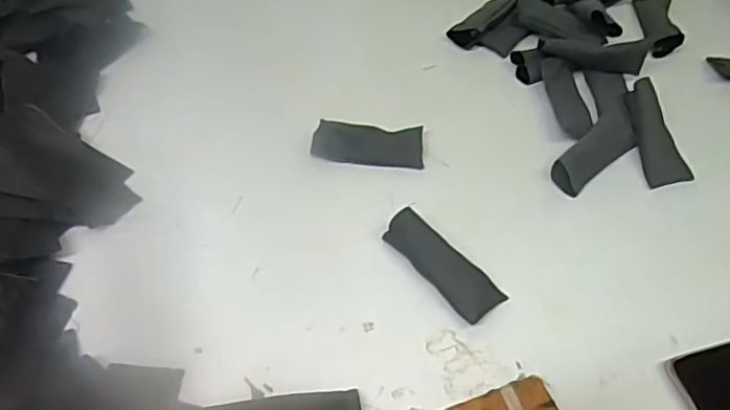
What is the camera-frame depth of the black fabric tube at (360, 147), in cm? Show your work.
Edges: (311, 141), (422, 148)
True span across the line of sight ≈ 10.3 cm
Span in pixels = √((422 − 311)² + (148 − 141)²) = 111 px
Focal length ≈ 610 px
Distance from the camera = focal length × true span / span in pixels = 610 × 10.3 / 111 = 56.6 cm
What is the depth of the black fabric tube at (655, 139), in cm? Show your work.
Edges: (636, 80), (682, 182)
True span across the line of sight ≈ 10.3 cm
Span in pixels = √((682 − 636)² + (182 − 80)²) = 112 px
Distance from the camera = focal length × true span / span in pixels = 610 × 10.3 / 112 = 56.1 cm
